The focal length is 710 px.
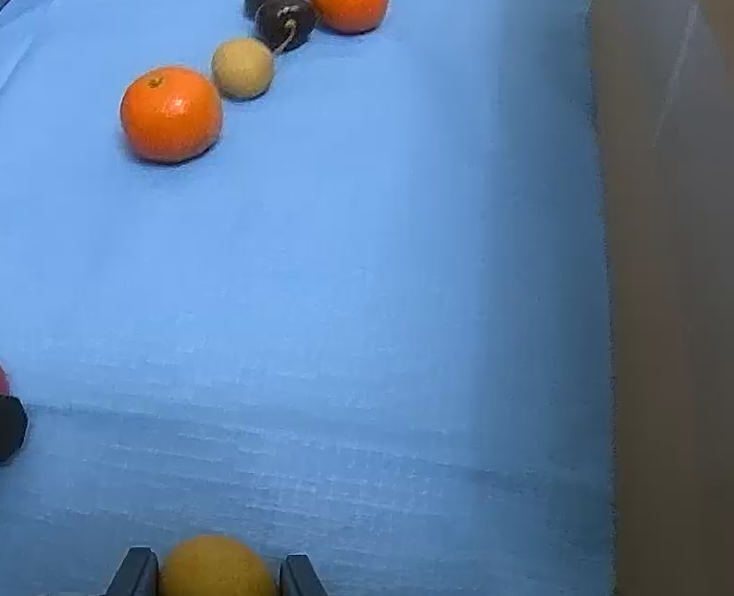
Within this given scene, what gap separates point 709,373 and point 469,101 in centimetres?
18.1

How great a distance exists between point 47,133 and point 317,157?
0.123m

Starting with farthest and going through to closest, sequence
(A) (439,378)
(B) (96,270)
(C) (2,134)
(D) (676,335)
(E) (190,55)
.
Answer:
(E) (190,55) > (C) (2,134) > (B) (96,270) > (A) (439,378) > (D) (676,335)

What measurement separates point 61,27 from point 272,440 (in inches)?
10.82

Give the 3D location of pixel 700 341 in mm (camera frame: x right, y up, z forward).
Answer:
(73, -7, 142)

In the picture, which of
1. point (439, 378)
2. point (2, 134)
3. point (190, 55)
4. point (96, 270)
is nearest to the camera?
point (439, 378)

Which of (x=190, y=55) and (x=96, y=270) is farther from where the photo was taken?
(x=190, y=55)

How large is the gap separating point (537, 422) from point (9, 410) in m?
0.144

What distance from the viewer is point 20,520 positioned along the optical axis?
172mm

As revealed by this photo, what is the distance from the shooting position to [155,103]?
250 mm

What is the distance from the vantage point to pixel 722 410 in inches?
4.95

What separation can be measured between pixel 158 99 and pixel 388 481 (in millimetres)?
161

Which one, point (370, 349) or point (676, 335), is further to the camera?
point (370, 349)

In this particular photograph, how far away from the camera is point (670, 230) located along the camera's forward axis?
0.171 metres

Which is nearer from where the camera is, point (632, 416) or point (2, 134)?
point (632, 416)

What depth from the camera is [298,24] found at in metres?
0.309

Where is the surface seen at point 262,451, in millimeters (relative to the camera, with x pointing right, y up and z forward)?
(-28, -41, 187)

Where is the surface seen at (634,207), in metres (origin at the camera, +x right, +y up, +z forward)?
(0.083, 0.029, 0.209)

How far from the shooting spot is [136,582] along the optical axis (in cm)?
10.8

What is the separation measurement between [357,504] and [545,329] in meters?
0.080

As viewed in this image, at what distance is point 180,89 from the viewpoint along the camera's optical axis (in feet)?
0.822

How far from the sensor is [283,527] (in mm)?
173

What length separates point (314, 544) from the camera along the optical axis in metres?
0.170
